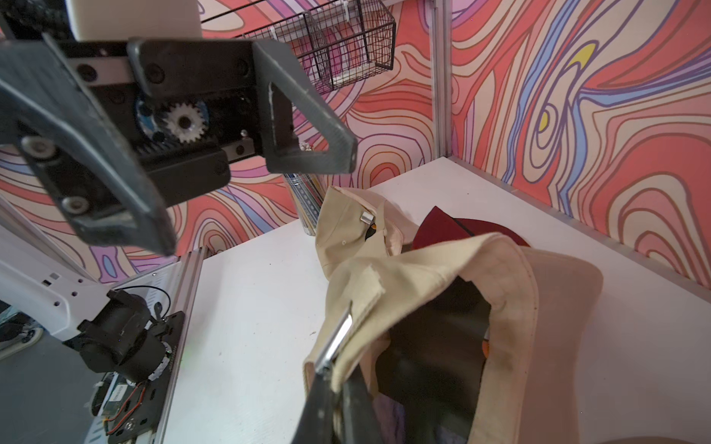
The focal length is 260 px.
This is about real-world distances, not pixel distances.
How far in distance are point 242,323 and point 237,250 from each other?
0.744ft

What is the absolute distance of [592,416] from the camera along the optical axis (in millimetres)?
277

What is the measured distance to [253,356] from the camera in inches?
15.96

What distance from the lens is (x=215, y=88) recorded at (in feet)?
0.426

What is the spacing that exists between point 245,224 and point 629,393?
2.415 feet

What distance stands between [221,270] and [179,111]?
544 millimetres

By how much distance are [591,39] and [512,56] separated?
5.16 inches

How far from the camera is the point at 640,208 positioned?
0.402 m

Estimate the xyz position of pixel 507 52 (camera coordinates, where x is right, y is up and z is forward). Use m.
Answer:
(0.288, 0.302, 0.506)

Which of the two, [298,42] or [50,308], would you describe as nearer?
[50,308]

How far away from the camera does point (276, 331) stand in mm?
432

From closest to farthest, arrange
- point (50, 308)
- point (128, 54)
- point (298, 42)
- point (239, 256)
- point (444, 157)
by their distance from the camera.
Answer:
point (128, 54) → point (50, 308) → point (298, 42) → point (239, 256) → point (444, 157)

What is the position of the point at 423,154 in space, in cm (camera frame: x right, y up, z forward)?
(19.8, 18.6, 76.6)

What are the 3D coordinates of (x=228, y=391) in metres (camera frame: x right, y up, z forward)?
(-0.191, -0.236, 0.371)

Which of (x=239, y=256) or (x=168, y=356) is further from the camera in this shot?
(x=239, y=256)

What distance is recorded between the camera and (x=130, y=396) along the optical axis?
1.239 feet

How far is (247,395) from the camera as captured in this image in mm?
361

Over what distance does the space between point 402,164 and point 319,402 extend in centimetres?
73.6

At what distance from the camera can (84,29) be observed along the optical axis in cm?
9.1

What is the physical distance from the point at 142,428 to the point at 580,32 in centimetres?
82.8

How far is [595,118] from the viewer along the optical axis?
0.415m

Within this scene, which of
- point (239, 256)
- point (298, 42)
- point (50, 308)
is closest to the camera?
point (50, 308)

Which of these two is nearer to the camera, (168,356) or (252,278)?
(168,356)
